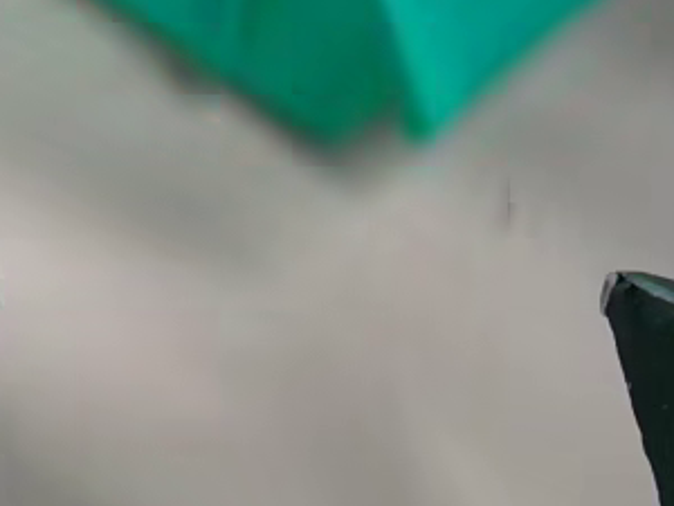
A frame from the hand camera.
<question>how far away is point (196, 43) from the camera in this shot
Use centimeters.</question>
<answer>19.7 cm</answer>
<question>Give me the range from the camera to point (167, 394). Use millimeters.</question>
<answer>162 mm</answer>
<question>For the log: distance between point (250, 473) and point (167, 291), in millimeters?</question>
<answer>44 mm</answer>
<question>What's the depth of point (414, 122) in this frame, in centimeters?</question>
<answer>16.4 cm</answer>
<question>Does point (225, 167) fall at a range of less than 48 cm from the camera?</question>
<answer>yes</answer>
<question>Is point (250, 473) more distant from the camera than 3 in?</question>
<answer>yes</answer>
